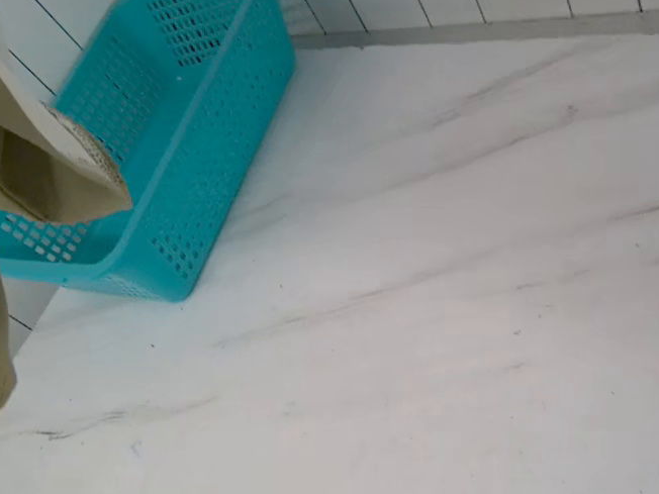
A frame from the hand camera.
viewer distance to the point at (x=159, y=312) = 626 mm.
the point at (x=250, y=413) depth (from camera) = 506 mm.
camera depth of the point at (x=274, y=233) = 607 mm.
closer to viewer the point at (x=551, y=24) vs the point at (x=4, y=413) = The point at (x=551, y=24).
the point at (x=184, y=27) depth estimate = 762 mm.
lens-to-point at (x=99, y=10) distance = 762 mm.
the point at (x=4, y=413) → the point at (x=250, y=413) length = 320 mm.
